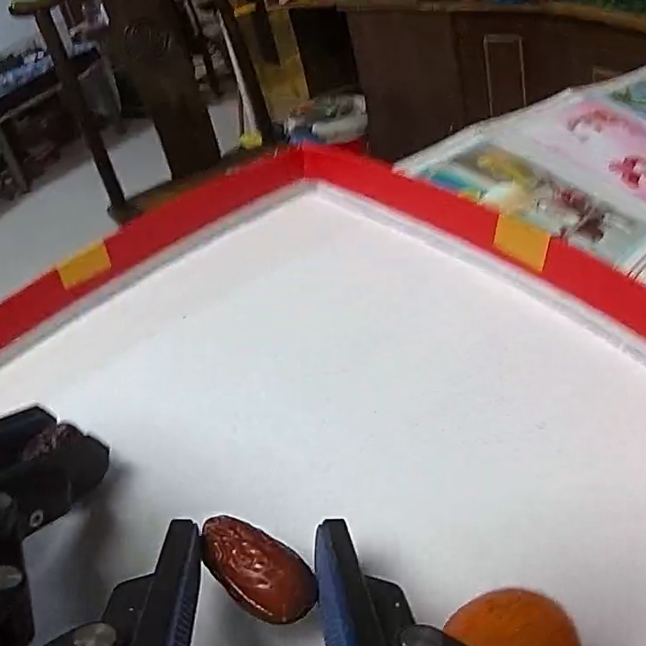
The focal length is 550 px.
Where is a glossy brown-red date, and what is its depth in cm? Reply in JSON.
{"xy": [260, 570], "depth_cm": 11.6}
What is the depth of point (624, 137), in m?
0.29
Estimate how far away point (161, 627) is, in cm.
8.2
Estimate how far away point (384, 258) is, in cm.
22.6
